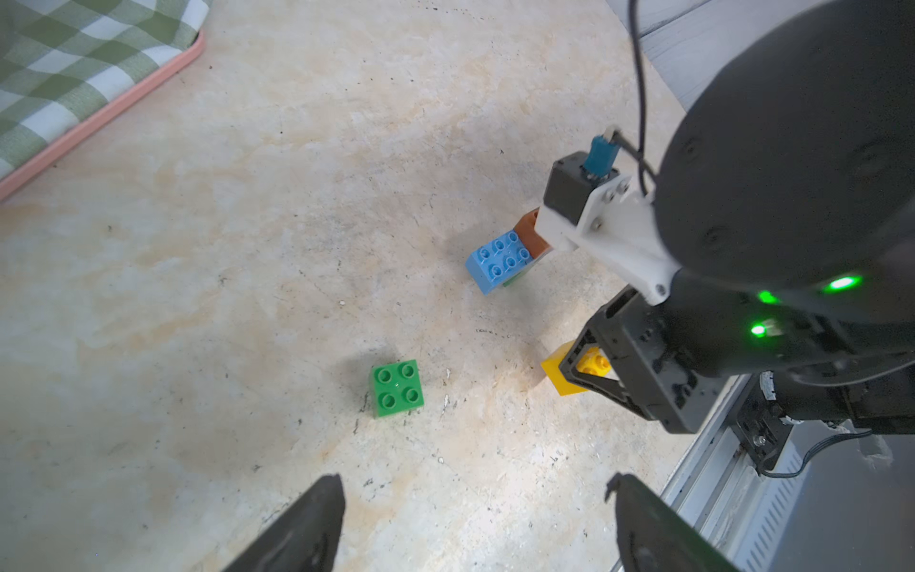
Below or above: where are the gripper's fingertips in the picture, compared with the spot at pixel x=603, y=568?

above

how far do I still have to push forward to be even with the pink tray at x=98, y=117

7.8 in

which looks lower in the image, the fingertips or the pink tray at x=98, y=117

the fingertips

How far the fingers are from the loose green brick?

5.3 in

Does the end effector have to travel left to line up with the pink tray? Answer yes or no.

yes

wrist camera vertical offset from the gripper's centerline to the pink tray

3.8 in up

